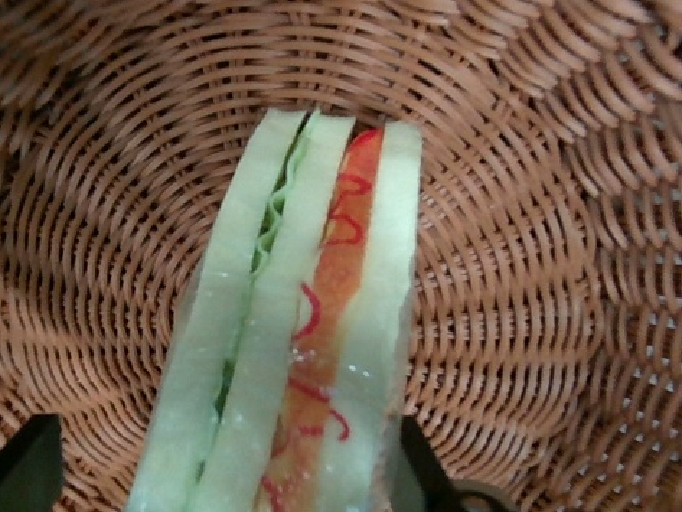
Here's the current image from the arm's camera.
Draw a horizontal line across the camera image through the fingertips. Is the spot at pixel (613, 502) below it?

Yes.

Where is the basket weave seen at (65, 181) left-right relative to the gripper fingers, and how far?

That's 5.8 cm to the left.

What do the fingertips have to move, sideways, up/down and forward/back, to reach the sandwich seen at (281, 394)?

Should be 1.4 cm to the right, 2.6 cm up and 3.7 cm back.

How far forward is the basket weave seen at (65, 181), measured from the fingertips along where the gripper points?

Roughly 4.1 cm ahead of the tips.

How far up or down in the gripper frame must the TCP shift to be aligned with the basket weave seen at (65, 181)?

You need 6.8 cm up.

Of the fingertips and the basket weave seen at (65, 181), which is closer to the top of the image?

The basket weave seen at (65, 181) is nearer the top of the image than the fingertips.

